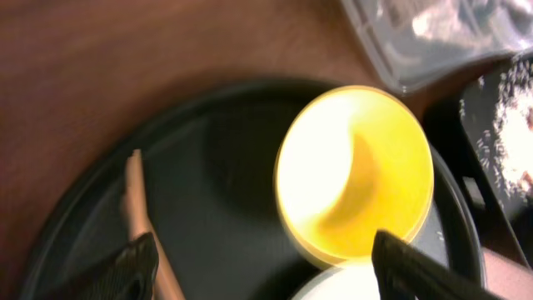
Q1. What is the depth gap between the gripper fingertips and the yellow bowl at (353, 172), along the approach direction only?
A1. 130mm from the fingertips.

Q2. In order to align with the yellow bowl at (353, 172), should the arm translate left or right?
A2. Right, as far as I can tell.

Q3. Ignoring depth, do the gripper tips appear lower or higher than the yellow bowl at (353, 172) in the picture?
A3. The gripper tips are lower in the picture.

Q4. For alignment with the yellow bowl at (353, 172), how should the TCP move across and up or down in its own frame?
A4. Move 75mm to the right and 47mm down.

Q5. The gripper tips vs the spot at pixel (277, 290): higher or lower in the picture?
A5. The gripper tips are higher in the picture.

